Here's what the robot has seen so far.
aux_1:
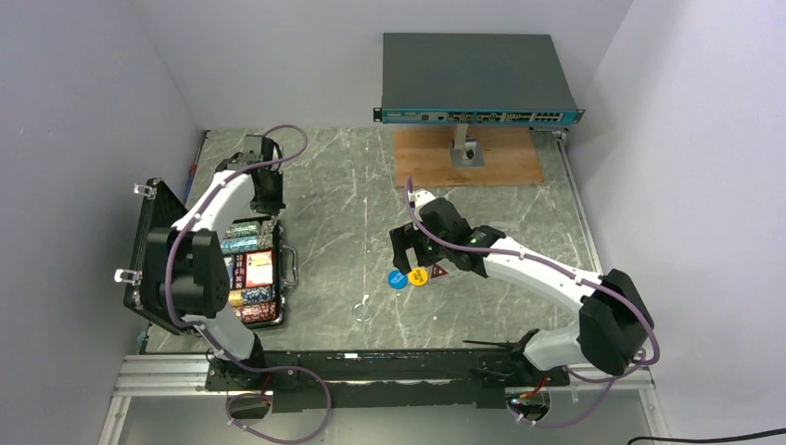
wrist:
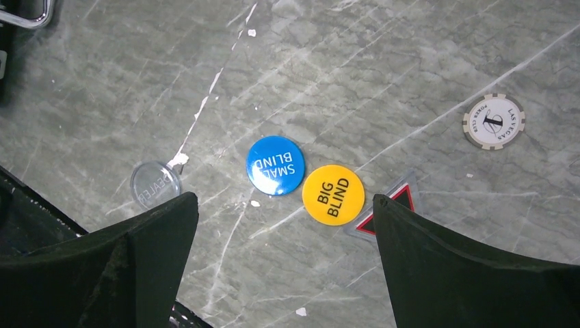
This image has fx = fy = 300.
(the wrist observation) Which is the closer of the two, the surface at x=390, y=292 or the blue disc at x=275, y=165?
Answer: the surface at x=390, y=292
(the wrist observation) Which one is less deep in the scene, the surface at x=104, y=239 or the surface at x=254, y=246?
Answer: the surface at x=104, y=239
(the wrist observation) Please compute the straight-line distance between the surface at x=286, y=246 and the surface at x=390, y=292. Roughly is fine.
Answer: 0.15 m
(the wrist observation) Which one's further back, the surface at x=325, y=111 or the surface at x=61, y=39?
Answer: the surface at x=61, y=39
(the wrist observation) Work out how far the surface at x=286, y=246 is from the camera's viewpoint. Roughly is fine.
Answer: 0.26 m
